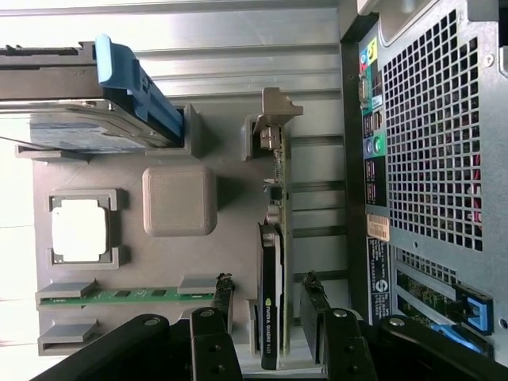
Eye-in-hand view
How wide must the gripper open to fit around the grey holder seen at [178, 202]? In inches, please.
1.2in.

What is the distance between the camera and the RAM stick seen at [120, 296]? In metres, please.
0.247m.

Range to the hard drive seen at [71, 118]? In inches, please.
5.3in.

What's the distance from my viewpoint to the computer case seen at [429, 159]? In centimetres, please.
16.9cm.

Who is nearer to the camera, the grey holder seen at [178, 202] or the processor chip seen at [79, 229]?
The grey holder.

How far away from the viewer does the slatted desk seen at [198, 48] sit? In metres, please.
0.268m.

